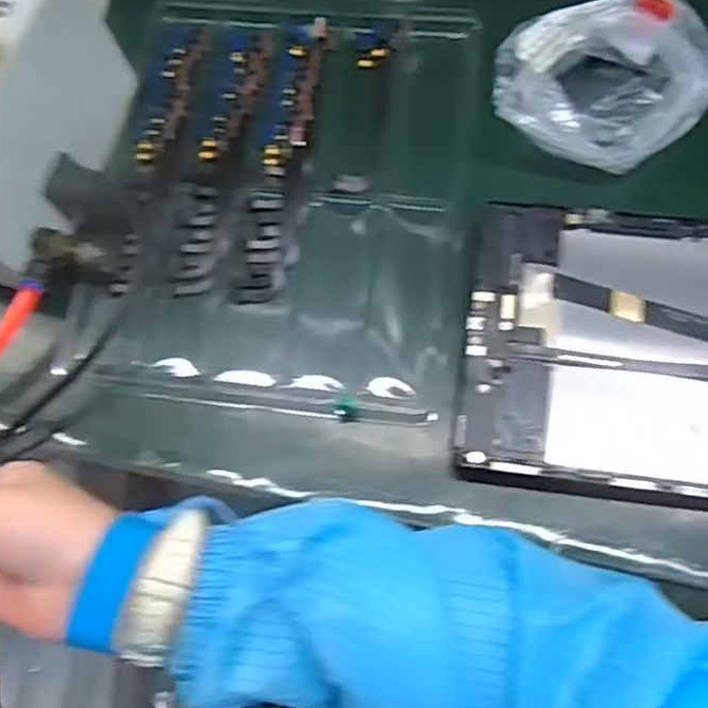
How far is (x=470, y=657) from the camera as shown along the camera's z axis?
0.280 m

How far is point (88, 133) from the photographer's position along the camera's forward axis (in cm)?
43.7

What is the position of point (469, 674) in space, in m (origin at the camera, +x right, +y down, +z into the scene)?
(0.047, 0.130, 0.280)

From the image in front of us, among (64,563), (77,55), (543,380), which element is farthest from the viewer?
(77,55)

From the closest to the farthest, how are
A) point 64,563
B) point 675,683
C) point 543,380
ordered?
1. point 675,683
2. point 64,563
3. point 543,380

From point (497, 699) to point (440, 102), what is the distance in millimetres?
341

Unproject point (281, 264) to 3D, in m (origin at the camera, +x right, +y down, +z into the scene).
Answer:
(-0.043, -0.053, 0.428)

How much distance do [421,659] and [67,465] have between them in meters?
0.228

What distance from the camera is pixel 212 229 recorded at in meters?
0.440

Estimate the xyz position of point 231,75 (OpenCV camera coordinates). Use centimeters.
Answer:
(-7.9, -18.1, 47.4)

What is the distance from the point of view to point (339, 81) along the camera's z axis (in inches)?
18.27

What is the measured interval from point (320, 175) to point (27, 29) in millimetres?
172

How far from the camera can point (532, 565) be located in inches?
11.78

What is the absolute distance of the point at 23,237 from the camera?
41.0 centimetres

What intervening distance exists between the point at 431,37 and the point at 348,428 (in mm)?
261

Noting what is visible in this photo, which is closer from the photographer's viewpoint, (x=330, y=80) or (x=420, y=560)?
(x=420, y=560)

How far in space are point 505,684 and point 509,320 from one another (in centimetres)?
18.2

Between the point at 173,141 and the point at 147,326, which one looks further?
the point at 173,141

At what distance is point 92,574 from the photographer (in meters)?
0.272

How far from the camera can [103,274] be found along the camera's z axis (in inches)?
16.97

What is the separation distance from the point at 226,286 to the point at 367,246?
8.8 centimetres

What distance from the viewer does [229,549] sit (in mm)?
286
